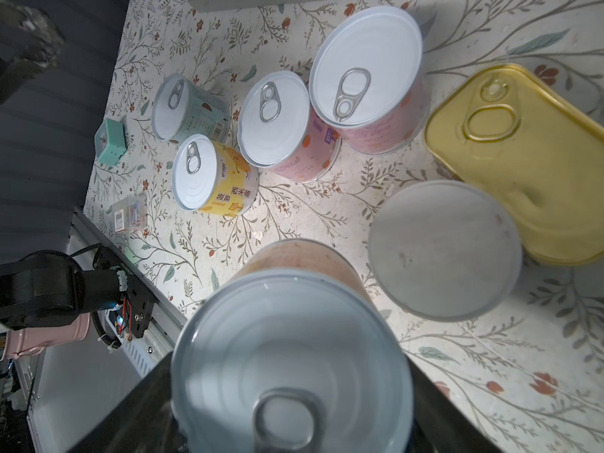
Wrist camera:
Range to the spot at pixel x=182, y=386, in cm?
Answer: I'd estimate 7.9 centimetres.
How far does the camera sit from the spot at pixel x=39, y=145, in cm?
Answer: Estimated at 50.0 centimetres.
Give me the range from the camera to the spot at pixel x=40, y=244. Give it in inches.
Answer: I'd say 21.9 inches.
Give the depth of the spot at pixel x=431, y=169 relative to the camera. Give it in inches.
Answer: 7.9 inches or so.
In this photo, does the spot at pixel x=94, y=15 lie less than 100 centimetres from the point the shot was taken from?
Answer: Yes.
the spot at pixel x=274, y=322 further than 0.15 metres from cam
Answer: No.
